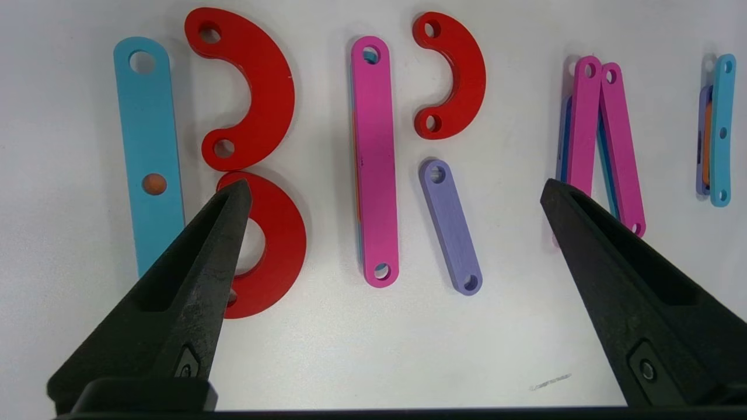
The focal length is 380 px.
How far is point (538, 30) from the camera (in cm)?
23.7
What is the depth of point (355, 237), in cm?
20.8
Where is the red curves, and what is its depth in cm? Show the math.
Position in the image: (281, 244)
Edges: (259, 176), (267, 308)
Span in pixels = sqrt((267 - 259)**2 + (308 - 176)**2) = 132 px
Actual span ~ 6.5 cm
Depth = focal length * actual span / span in pixels = 380 * 6.5 / 132 = 18.7 cm
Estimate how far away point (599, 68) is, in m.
0.242
